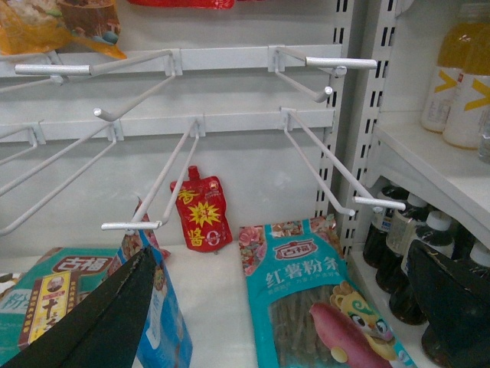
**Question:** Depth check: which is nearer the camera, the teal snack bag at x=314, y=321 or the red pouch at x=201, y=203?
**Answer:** the teal snack bag

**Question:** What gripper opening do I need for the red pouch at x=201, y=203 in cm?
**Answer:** 9.1 cm

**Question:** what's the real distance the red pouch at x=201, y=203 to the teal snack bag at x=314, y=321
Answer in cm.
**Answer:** 28.9 cm

